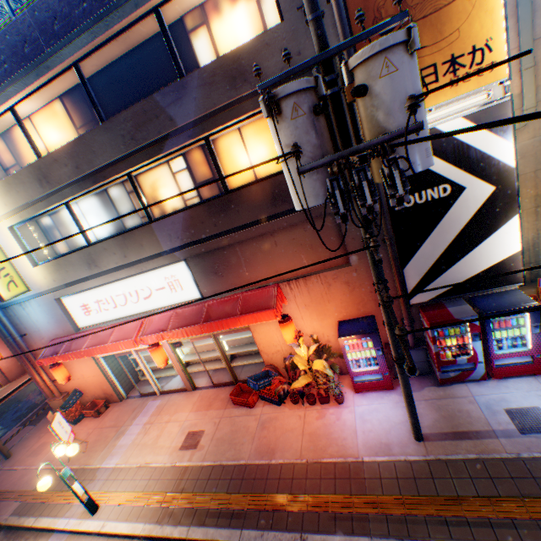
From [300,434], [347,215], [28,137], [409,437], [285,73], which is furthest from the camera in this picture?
[28,137]

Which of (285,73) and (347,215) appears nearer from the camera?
(347,215)

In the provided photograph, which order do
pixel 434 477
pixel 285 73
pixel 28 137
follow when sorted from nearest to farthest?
pixel 285 73 → pixel 434 477 → pixel 28 137

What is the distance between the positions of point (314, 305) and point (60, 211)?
400 inches

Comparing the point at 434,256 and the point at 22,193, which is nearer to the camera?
the point at 434,256

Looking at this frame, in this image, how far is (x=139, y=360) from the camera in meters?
11.2

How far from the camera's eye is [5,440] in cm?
1262

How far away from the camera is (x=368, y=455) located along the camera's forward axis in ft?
21.3

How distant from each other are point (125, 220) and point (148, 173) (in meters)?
2.05

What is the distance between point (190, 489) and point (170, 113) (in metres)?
10.1

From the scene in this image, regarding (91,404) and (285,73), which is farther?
(91,404)

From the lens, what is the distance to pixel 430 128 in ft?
19.6

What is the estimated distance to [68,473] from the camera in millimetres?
7199

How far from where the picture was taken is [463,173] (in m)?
6.16

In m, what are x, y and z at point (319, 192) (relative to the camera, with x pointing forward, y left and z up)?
(3.91, -0.72, 1.13)

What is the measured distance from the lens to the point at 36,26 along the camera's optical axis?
7.10 m

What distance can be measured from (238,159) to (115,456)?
10781 mm

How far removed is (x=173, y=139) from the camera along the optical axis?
7.42 m

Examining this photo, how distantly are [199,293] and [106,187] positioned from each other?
4.79 meters

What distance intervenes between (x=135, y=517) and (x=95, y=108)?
1121 centimetres

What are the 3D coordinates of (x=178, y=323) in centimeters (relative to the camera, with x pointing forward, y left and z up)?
(901, 305, -176)

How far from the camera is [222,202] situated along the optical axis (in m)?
7.80

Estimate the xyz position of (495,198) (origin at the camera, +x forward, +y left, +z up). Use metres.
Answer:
(6.21, -5.17, 1.66)
